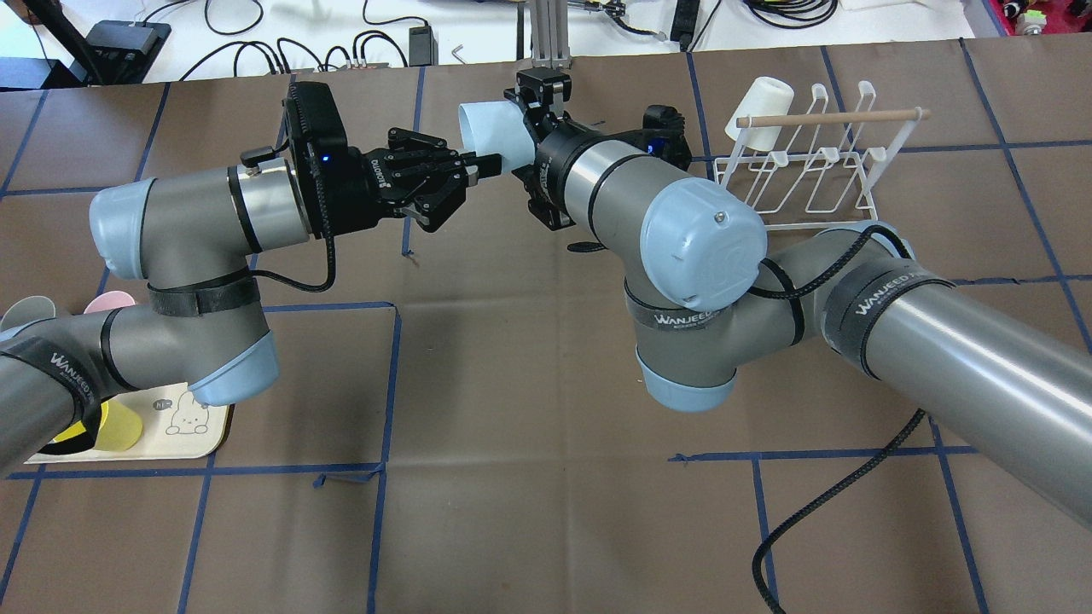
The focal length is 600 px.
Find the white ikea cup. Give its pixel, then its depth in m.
(767, 96), 0.819 m
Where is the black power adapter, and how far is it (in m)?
(422, 45), 1.209 m
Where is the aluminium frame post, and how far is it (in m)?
(550, 49), 1.034 m
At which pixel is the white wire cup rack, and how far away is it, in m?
(826, 170), 0.949 m
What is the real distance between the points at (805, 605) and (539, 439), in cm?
37.3
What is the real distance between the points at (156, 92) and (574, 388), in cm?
95.5
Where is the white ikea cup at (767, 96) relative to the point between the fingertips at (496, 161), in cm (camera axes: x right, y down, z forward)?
35.1, -14.7, 23.7
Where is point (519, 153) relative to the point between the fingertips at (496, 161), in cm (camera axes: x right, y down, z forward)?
2.1, -0.9, 0.7
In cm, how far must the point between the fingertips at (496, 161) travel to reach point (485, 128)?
3.4
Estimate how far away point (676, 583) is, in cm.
71.8
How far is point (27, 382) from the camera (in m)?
0.434
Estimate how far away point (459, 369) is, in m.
0.846
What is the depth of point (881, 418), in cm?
77.7
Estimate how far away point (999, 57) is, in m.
1.034
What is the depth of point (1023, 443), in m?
0.304
